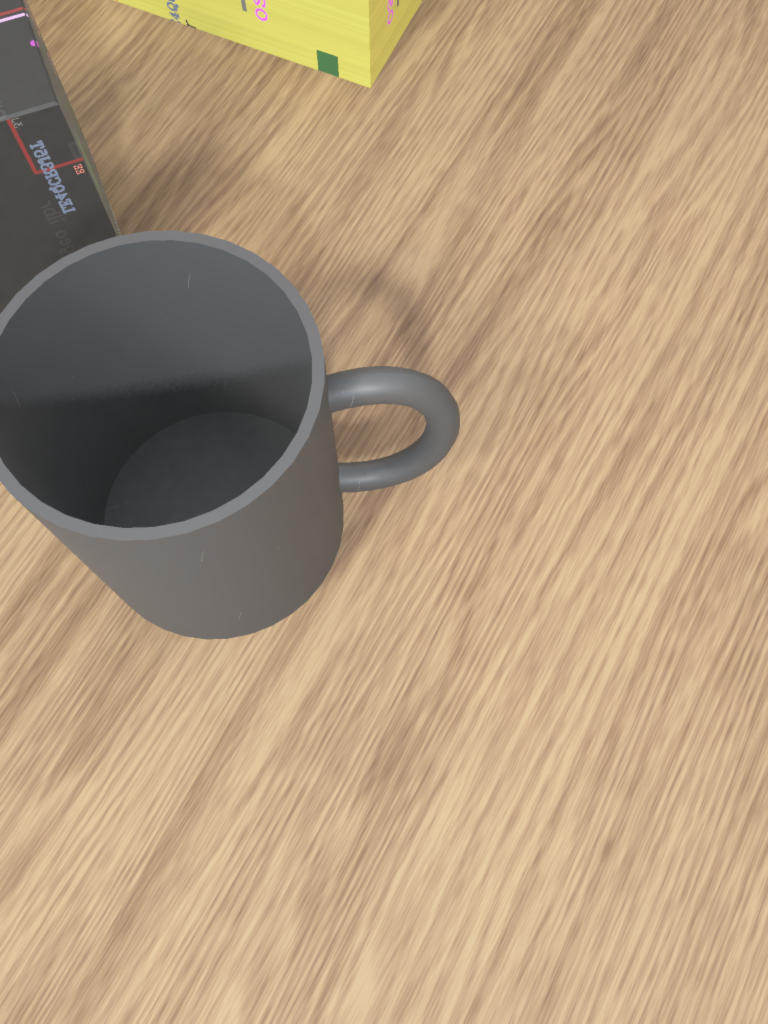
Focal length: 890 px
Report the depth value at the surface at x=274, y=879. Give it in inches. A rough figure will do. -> 10
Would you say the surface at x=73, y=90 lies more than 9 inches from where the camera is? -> Yes.
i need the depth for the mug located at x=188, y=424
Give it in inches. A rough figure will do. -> 12
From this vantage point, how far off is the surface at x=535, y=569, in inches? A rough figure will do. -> 12
